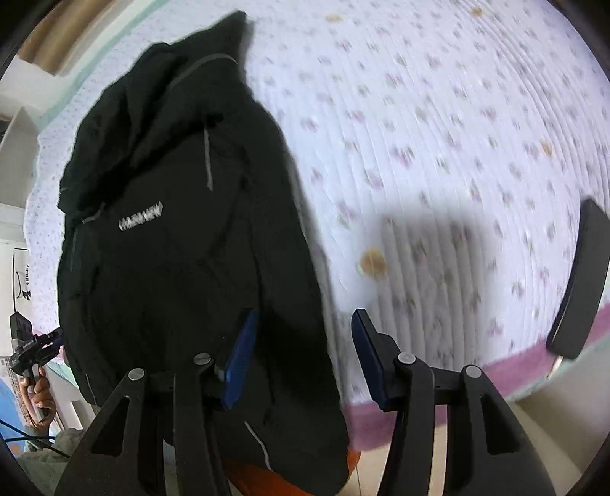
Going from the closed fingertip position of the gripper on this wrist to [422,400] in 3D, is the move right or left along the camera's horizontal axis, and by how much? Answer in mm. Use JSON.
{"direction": "right", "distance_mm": 34}

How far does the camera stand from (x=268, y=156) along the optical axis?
0.562ft

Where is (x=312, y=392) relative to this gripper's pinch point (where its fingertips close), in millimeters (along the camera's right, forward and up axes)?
(4, 12, -59)

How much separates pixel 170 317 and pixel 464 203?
0.840 feet

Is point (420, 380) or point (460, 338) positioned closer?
point (420, 380)

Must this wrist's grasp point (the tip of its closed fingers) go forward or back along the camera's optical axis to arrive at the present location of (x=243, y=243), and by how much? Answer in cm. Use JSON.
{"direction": "forward", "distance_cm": 4.2}

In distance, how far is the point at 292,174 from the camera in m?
0.173

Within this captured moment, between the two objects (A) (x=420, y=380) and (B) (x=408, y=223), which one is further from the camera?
(B) (x=408, y=223)

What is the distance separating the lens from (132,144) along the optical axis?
19.1cm

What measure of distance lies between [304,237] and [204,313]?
0.100 metres

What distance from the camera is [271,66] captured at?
0.198 meters

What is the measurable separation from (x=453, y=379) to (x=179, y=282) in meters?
0.203

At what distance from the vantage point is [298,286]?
155 millimetres

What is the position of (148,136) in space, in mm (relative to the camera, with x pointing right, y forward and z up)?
(-172, 191, 128)

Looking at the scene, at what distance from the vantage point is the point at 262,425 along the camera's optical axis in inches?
5.57

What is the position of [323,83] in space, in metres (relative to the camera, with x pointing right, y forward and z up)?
(0.017, 0.178, 0.160)

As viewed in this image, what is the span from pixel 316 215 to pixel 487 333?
16.0cm

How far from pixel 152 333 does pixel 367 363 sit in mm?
191

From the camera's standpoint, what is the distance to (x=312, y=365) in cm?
14.6

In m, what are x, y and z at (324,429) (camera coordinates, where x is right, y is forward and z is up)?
(0.014, 0.137, -0.128)

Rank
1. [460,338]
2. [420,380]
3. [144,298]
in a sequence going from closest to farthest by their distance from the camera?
[420,380], [460,338], [144,298]

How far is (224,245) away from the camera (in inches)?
6.92

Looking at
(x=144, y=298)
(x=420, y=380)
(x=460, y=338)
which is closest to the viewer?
(x=420, y=380)

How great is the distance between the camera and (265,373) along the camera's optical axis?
0.148 m

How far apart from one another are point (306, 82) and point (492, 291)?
24.2 centimetres

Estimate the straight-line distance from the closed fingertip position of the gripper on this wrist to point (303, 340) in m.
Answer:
0.030
